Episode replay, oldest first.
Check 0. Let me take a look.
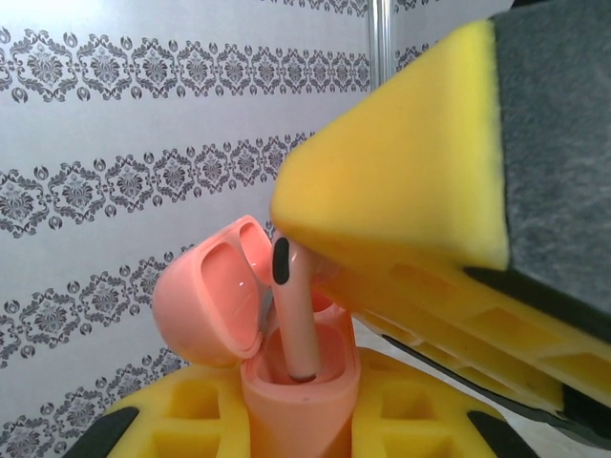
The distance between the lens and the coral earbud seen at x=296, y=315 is 6.3 cm.
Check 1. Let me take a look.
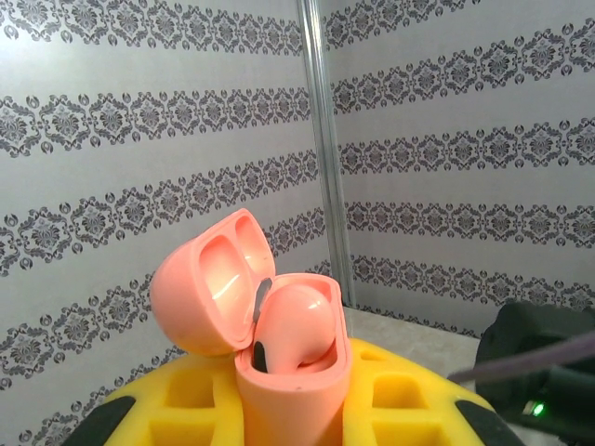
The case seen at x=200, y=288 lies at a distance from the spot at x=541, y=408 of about 21.4 cm.
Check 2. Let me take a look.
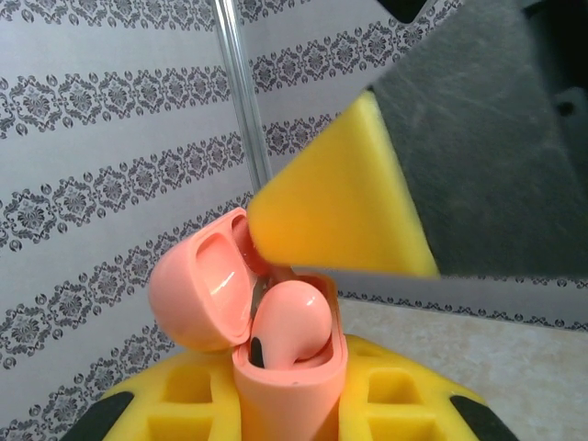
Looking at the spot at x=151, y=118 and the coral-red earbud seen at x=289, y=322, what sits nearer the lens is the coral-red earbud seen at x=289, y=322.
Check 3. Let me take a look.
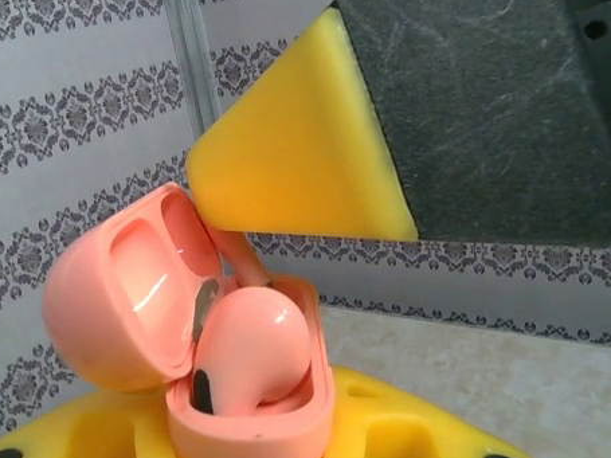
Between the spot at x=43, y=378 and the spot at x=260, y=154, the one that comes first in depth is the spot at x=260, y=154.
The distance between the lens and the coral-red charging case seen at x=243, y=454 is 6.6 cm.
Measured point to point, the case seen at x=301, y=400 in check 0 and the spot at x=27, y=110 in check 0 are 45.8 cm apart.
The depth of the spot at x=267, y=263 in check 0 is 10.1 cm.
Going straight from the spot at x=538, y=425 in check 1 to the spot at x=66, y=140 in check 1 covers 55.4 cm.
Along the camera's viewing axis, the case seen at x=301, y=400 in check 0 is 5.7 cm out.
